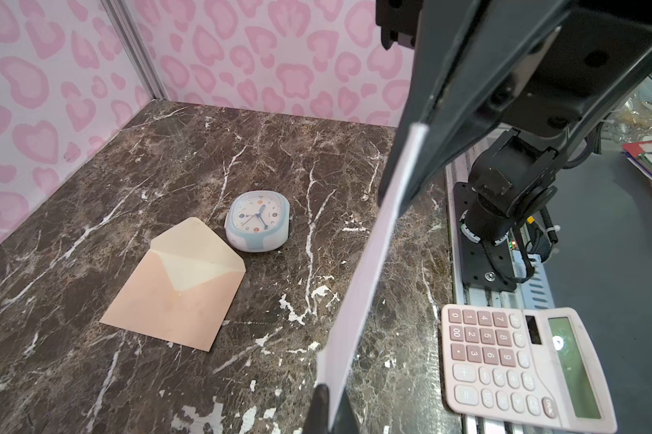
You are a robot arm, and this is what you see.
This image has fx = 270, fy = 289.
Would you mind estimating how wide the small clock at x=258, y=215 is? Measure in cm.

9.5 cm.

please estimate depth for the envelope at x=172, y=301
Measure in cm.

37.6 cm.

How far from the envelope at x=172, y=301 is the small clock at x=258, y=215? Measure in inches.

6.4 in.

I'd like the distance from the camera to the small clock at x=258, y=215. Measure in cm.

41.5 cm.

